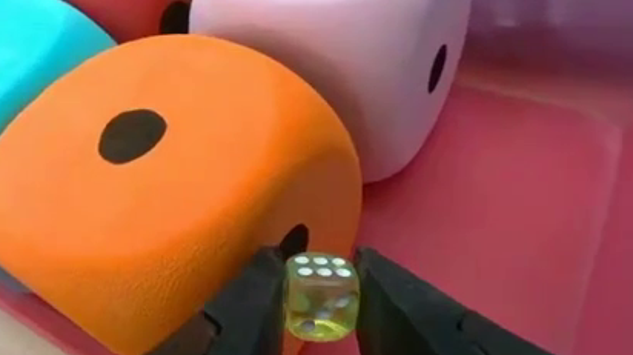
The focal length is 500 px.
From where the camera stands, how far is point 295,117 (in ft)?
0.342

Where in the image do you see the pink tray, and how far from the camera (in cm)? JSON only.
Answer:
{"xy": [586, 188], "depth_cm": 18.2}

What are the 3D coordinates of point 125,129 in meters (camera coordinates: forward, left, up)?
(0.107, 0.042, 0.010)

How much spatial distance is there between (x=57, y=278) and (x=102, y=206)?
0.016m

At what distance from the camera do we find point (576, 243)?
0.557 feet

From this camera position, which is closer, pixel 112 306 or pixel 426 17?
pixel 112 306

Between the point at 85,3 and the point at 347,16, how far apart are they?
0.092 m

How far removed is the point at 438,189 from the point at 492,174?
0.068 feet

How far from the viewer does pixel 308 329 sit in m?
0.094

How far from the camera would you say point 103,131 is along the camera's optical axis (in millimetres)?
110

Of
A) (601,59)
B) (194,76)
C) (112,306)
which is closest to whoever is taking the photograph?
(112,306)

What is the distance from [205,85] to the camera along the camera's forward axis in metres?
0.111

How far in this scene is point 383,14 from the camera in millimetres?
135

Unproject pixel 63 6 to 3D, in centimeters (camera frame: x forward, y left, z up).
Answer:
(14.6, 7.7, 5.2)

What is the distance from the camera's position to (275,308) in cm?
8.0

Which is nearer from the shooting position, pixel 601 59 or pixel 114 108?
pixel 114 108

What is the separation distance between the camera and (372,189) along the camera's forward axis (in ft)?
0.631

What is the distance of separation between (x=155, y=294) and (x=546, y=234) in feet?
0.446
